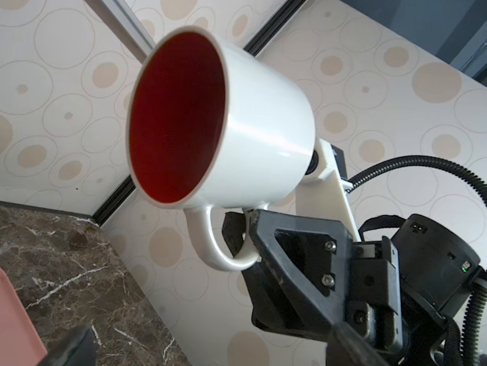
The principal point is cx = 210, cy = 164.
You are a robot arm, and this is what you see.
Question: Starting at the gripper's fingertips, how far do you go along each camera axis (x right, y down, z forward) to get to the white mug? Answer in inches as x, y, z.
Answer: (0.8, -2.6, 1.7)

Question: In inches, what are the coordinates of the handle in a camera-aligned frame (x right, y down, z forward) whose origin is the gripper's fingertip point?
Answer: (-0.2, -1.1, 2.2)

